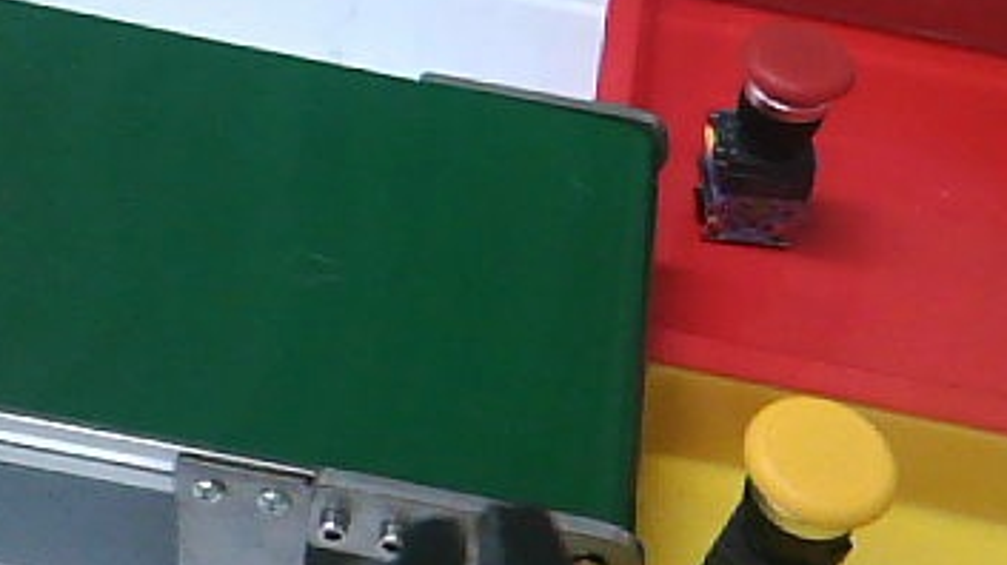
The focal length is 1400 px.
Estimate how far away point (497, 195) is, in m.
0.404
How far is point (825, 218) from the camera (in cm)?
51.8
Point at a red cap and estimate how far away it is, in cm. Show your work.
Location: (803, 67)
Endpoints: (748, 68), (854, 68)
Apparent span = 854 − 748 = 106 px
Real span ≈ 3.5 cm
Distance = focal length × real span ÷ apparent span = 1400 × 3.5 ÷ 106 = 46.2 cm
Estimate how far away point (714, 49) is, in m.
0.582
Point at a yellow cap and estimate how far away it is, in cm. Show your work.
Location: (814, 457)
Endpoints: (791, 398), (847, 529)
Apparent span = √((847 − 791)² + (529 − 398)²) = 142 px
Real span ≈ 3.6 cm
Distance = focal length × real span ÷ apparent span = 1400 × 3.6 ÷ 142 = 35.5 cm
